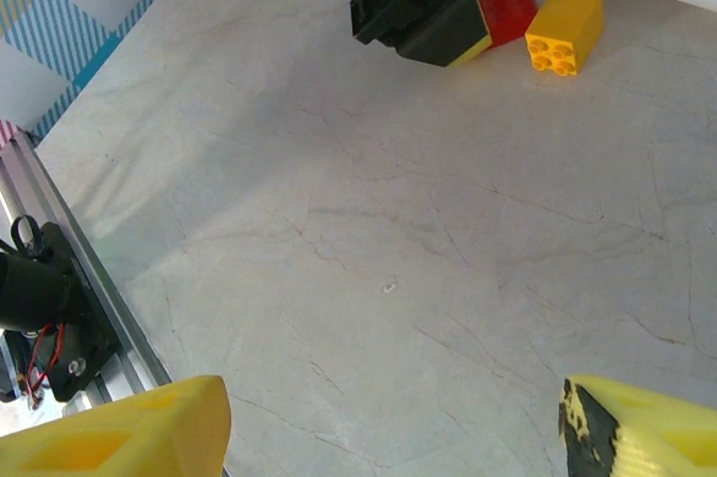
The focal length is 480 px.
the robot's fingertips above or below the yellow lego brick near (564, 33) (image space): Below.
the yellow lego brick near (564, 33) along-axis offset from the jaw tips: 241mm.
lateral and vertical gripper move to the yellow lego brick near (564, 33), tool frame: 105mm right, 46mm up.
